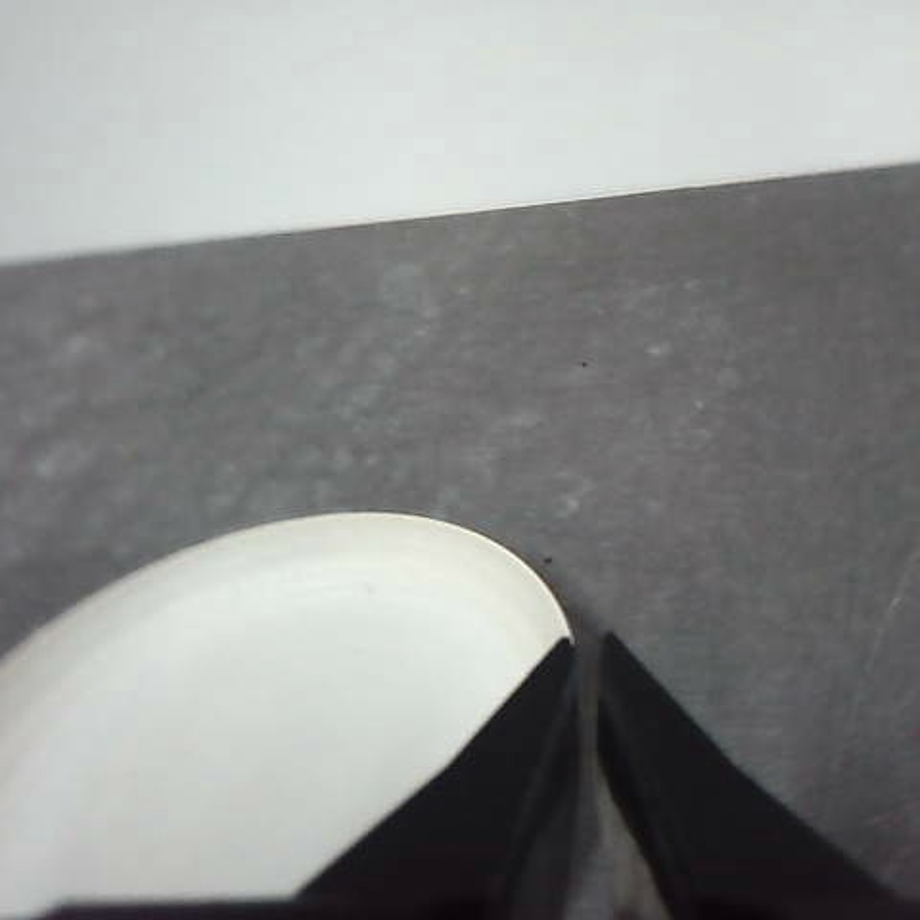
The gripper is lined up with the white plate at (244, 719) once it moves 11 centimeters left and 11 centimeters down.
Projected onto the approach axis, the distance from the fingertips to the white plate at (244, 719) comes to 12 centimeters.
